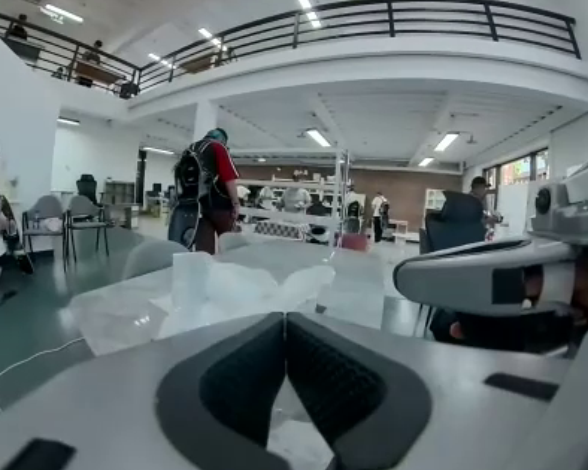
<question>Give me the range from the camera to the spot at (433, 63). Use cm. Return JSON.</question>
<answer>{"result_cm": 170}</answer>
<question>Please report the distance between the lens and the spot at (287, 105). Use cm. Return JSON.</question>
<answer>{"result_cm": 334}</answer>
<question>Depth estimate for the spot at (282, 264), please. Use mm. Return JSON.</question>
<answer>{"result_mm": 928}</answer>
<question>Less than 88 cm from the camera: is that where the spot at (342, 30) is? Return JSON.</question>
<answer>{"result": false}</answer>
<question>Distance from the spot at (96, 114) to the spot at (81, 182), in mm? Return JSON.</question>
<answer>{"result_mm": 1300}</answer>
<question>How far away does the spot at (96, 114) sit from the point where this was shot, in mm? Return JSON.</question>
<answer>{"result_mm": 2796}</answer>
